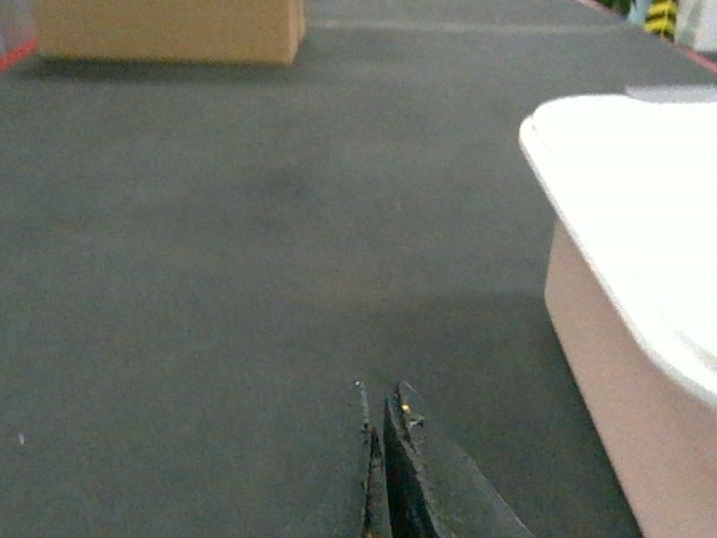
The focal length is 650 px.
Input: camera to the spot at (184, 393) distance pls
A: 224 mm
B: 429 mm
Output: B
Input: Give an estimate of the distance between the spot at (455, 107) and the spot at (184, 393).
A: 683 mm
B: 965 mm
C: 483 mm
Output: A
Input: The spot at (99, 350) is how far from the camera?
A: 464 mm
B: 311 mm
C: 1033 mm
D: 692 mm
Output: A
Input: How far from the spot at (27, 69) is the spot at (95, 229)?
A: 375 mm
B: 642 mm
C: 219 mm
D: 1098 mm
Output: B
Input: distance from camera to the spot at (0, 328)?
A: 481 mm
B: 725 mm
Output: A
